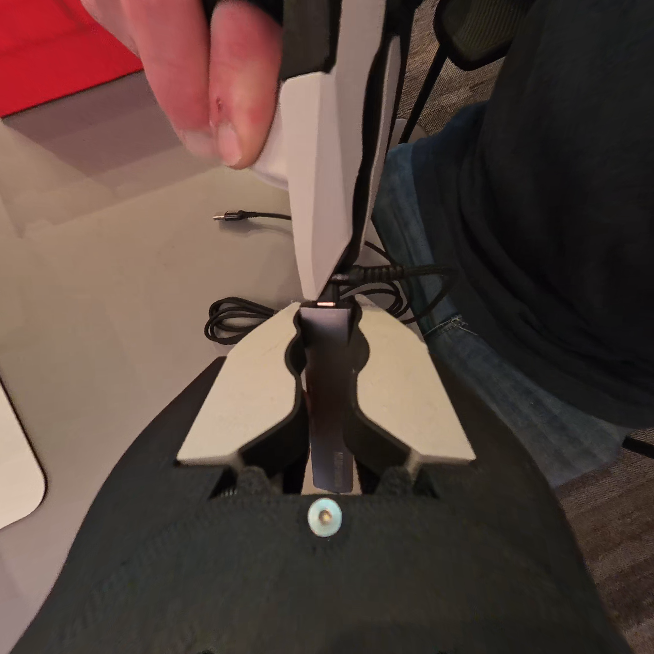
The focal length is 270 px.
Out of pixel <279, 403> and pixel <60, 521>, closest to the camera is pixel <279, 403>.
Out of pixel <375, 420> and pixel <629, 86>, closest to the camera is pixel <375, 420>.
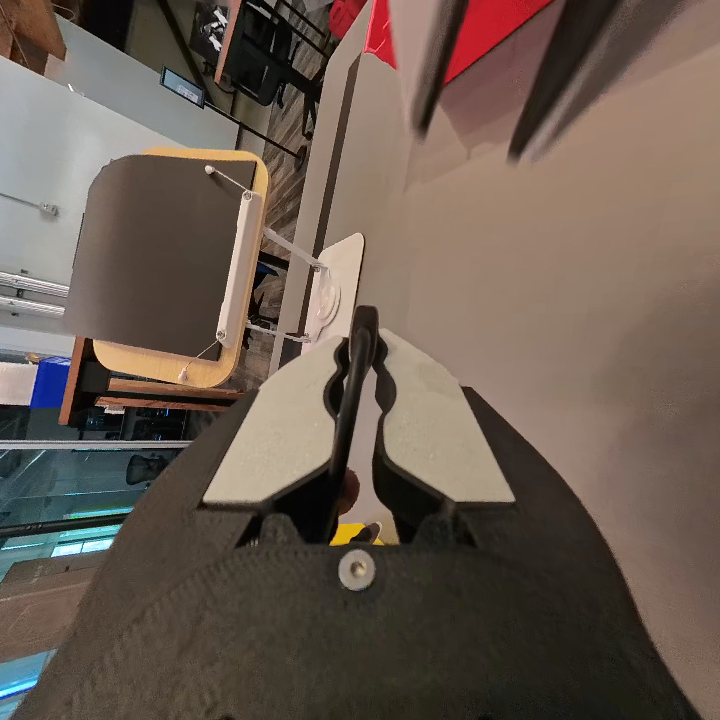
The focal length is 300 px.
Out of pixel <206, 73> and pixel <557, 244>, closest to the camera is pixel <557, 244>.
Out of pixel <717, 483> and pixel <307, 218>, closest to the camera is pixel <717, 483>.
